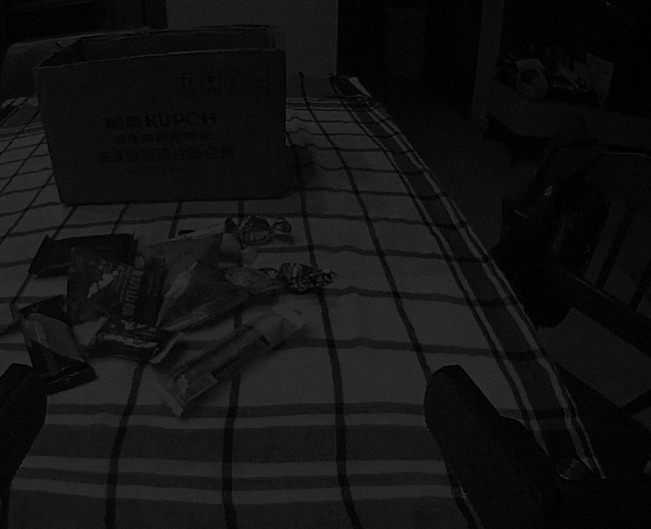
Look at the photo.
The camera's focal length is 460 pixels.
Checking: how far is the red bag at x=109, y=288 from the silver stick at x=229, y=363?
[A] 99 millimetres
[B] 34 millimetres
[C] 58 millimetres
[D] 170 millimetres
A
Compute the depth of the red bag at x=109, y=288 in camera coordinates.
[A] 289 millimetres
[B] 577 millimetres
A
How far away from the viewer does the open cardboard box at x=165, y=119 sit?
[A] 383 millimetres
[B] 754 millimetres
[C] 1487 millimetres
A
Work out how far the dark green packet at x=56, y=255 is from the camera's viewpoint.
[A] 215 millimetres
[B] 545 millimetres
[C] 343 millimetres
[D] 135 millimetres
C
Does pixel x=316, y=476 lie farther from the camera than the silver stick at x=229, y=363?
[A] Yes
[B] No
B
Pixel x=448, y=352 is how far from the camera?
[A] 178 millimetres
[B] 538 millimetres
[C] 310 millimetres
C
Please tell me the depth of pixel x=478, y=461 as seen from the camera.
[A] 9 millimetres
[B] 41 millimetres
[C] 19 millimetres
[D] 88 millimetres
D
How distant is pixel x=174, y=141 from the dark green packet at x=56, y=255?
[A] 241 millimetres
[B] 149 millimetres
B
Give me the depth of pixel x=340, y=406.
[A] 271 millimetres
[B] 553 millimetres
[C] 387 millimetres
A
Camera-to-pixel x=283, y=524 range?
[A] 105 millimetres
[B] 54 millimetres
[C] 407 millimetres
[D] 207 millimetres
D
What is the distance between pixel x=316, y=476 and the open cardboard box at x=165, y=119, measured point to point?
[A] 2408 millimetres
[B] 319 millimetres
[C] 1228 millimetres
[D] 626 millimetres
B
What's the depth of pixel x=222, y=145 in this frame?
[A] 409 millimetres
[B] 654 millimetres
A
